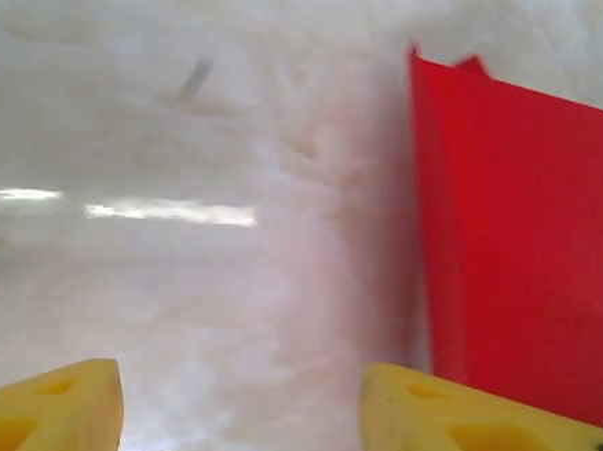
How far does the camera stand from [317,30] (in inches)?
5.91

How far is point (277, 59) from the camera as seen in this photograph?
5.63 inches

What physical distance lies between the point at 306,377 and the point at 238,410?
0.078ft

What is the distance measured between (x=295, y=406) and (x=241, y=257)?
0.164 ft

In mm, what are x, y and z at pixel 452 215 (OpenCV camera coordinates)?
(43, -3, 162)

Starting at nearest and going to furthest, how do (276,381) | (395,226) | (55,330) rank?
(55,330)
(276,381)
(395,226)

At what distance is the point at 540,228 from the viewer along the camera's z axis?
0.160 metres

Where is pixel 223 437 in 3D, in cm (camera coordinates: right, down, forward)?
(-2.1, 5.7, 14.8)

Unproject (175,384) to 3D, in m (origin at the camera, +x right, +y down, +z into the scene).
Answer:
(-0.032, 0.040, 0.137)

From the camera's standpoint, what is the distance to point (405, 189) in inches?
7.12

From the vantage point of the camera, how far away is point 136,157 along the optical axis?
122 mm

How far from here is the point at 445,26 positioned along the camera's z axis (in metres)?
0.183

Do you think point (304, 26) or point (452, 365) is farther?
point (452, 365)

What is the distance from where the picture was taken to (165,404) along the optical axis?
0.136m

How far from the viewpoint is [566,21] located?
0.229 metres

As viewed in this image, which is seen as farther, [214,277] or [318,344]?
[318,344]

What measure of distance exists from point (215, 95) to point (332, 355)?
0.283ft

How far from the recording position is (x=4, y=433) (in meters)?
0.069

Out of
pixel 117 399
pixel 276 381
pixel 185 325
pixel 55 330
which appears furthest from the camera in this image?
pixel 276 381

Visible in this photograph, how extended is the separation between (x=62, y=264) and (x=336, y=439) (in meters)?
0.105

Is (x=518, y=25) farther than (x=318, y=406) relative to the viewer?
Yes

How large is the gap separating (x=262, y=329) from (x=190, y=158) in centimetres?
5.2

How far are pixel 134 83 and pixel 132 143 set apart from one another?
0.046ft
